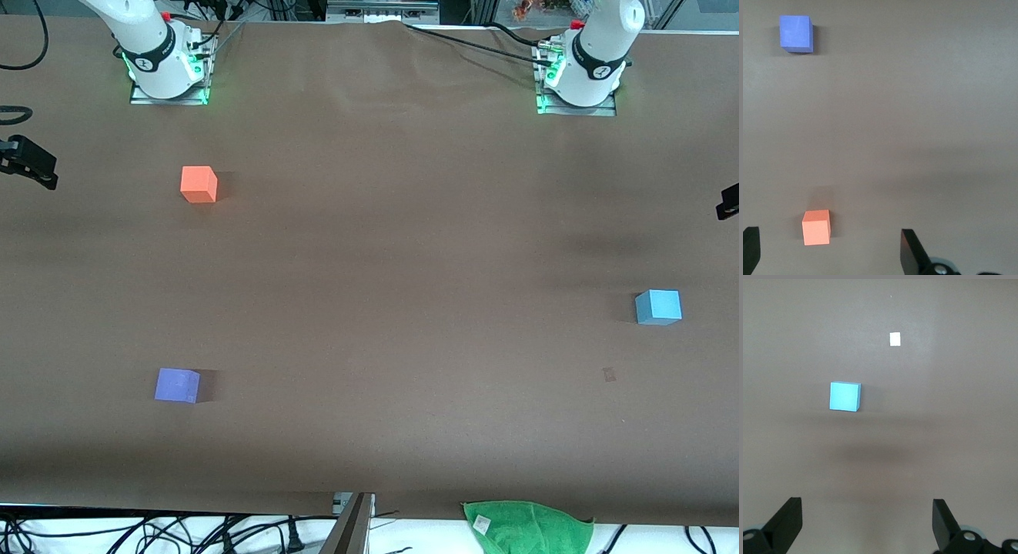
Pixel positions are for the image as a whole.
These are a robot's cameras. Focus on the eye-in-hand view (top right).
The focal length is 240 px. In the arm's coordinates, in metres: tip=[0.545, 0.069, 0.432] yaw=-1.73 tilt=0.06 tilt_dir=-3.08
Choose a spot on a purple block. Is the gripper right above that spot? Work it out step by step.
Purple block: pixel (796, 33)
Where the gripper would land: (839, 139)
Error right in the image ≈ -0.084 m
Error up in the image ≈ 0.230 m
Image right, in the arm's axes = (cos(yaw), sin(yaw)) = (cos(-1.73), sin(-1.73)) = (-0.159, -0.987)
Image up, in the arm's axes = (-sin(yaw), cos(yaw)) = (0.987, -0.159)
Move = error right * image right + error up * image up = -0.084 * (-0.159, -0.987) + 0.230 * (0.987, -0.159) = (0.240, 0.046) m
New position = tip + move = (0.545, 0.069) + (0.240, 0.046) = (0.785, 0.115) m
Length of the move = sqrt(0.240^2 + 0.046^2) = 0.244 m
Lined up (within 0.02 m)? 0.244 >= 0.02, so no
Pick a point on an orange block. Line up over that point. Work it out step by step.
Orange block: pixel (817, 227)
Where the gripper would land: (839, 139)
Error right in the image ≈ -0.057 m
Error up in the image ≈ -0.205 m
Image right, in the arm's axes = (cos(yaw), sin(yaw)) = (cos(-1.73), sin(-1.73)) = (-0.159, -0.987)
Image up, in the arm's axes = (-sin(yaw), cos(yaw)) = (0.987, -0.159)
Move = error right * image right + error up * image up = -0.057 * (-0.159, -0.987) + (-0.205) * (0.987, -0.159) = (-0.193, 0.089) m
New position = tip + move = (0.545, 0.069) + (-0.193, 0.089) = (0.352, 0.158) m
Length of the move = sqrt((-0.193)^2 + 0.089^2) = 0.213 m
Lined up before moving (within 0.02 m)? 0.213 >= 0.02, so no
